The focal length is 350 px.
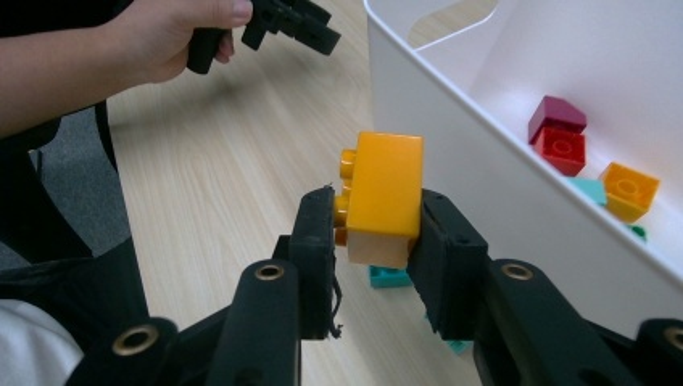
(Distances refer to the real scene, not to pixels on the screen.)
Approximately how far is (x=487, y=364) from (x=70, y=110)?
0.39m

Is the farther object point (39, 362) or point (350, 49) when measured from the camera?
point (350, 49)

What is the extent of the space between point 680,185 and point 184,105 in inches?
17.63

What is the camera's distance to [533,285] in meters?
0.07

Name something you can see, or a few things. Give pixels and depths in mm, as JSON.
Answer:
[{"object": "orange brick", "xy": [384, 197], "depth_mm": 98}]

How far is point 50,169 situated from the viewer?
1.23 m

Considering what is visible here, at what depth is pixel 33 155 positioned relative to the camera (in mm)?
1284

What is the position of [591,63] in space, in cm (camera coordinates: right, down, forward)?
(19.1, -9.9, 26.4)

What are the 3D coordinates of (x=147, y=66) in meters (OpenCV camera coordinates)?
(-0.171, -0.111, 0.307)

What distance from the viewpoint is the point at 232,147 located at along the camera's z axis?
34.5cm

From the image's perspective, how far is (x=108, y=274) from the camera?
1.188ft

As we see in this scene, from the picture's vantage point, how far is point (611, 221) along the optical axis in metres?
0.11

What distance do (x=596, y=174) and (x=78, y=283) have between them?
1.602 ft

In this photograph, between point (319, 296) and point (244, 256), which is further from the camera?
point (244, 256)

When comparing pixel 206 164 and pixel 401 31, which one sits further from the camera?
pixel 206 164

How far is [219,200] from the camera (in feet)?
1.02

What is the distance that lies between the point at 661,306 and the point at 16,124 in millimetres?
427

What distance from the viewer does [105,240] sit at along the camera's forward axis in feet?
3.46
